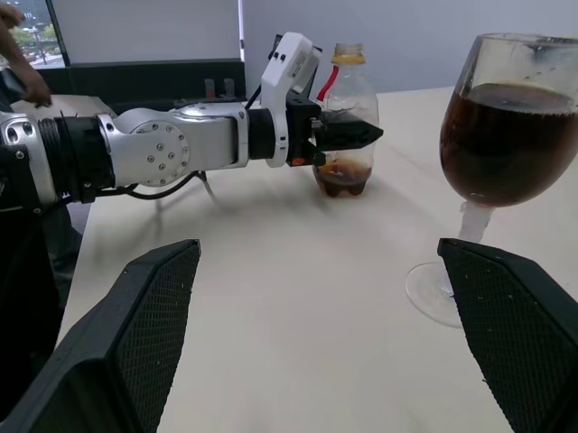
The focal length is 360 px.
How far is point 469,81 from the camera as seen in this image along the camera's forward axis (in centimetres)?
18.1

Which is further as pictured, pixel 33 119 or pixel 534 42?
pixel 33 119

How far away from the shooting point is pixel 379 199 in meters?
0.394

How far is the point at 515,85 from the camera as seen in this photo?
0.539ft

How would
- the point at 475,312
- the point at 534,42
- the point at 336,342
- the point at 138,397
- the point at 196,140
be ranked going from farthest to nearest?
the point at 196,140 > the point at 336,342 > the point at 534,42 > the point at 475,312 > the point at 138,397

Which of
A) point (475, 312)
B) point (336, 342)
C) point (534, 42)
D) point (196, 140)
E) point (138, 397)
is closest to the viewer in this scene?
point (138, 397)

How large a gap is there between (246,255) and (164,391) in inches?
9.39

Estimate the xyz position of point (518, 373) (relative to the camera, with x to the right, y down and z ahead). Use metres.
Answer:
(0.048, 0.031, 0.071)

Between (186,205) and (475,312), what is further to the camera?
(186,205)

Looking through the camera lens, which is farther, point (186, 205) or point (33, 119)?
point (186, 205)

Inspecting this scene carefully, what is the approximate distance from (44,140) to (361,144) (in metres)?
0.273

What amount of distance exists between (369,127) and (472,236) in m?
0.168

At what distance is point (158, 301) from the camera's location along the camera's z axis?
7.3 centimetres

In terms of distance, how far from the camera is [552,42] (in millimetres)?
153

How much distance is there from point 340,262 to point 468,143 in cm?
15.1

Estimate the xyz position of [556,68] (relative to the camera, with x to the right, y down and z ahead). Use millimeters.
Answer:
(122, -67, 155)

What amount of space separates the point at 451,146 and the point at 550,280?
0.455 feet

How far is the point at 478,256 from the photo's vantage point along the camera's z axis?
8.5cm

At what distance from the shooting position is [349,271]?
0.971ft

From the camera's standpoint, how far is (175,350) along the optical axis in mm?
82

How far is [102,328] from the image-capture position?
60 mm

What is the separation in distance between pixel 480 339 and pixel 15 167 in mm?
287

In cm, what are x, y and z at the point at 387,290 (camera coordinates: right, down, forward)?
(8.3, 5.7, 27.8)
